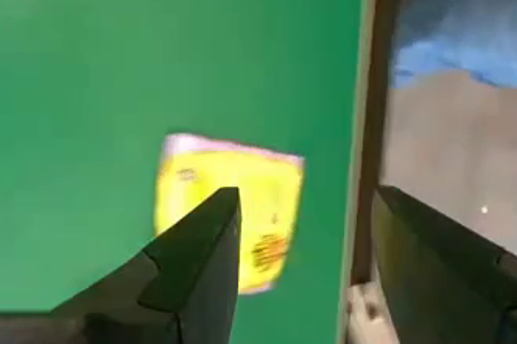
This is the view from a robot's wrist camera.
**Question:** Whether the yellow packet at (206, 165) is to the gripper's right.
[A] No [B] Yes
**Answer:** [A]

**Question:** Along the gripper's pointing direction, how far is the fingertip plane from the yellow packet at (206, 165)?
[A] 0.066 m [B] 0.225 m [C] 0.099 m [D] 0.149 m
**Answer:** [D]

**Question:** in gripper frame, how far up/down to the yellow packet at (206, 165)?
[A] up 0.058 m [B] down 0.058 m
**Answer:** [B]

